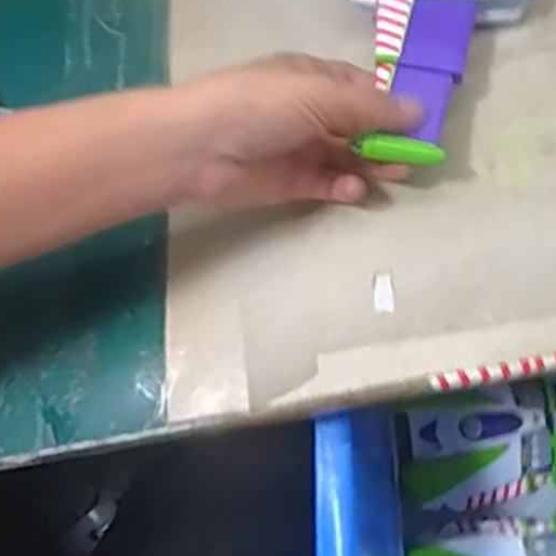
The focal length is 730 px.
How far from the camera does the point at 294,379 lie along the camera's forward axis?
34.7 cm

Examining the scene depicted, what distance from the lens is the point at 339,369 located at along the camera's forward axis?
34.3cm

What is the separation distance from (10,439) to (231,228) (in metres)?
0.130

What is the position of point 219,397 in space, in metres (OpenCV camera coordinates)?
(-0.023, 0.051, 0.354)

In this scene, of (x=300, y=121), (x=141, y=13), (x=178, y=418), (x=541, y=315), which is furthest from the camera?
(x=141, y=13)

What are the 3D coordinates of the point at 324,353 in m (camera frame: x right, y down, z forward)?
(0.023, 0.033, 0.347)

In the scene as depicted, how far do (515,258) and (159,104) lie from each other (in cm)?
17.2

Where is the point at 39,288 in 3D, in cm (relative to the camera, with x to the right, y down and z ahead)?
(-11.1, 0.2, 39.3)

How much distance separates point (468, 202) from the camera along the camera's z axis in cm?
34.7

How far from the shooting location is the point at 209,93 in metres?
0.287

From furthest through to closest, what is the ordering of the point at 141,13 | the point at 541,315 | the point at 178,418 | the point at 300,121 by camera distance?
the point at 141,13 > the point at 178,418 > the point at 541,315 > the point at 300,121

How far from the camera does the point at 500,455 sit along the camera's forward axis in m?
0.540

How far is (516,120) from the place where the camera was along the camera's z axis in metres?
0.357

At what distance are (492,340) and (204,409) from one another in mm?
132

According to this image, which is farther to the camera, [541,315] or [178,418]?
[178,418]

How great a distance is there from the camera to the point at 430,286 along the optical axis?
0.341m

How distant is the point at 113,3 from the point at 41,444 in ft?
0.816

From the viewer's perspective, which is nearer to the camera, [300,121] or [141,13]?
[300,121]

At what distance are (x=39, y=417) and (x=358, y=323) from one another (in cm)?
14.7

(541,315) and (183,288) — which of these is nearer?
(541,315)

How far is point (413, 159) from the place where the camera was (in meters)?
0.325

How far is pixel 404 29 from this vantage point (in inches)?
13.98
